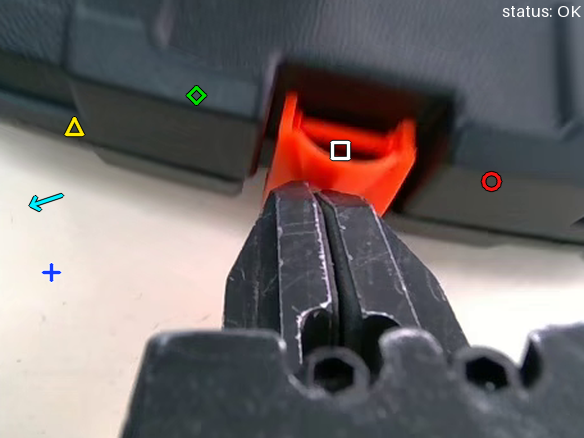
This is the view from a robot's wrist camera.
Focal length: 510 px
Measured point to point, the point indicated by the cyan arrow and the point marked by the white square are 94mm apart.
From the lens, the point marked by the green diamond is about 96mm away.
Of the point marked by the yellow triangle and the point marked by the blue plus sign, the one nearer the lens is the point marked by the yellow triangle.
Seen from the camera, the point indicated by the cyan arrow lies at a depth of 143mm.
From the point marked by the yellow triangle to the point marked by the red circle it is 94mm.
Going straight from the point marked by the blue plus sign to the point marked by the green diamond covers 75mm.
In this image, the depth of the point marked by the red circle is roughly 105mm.
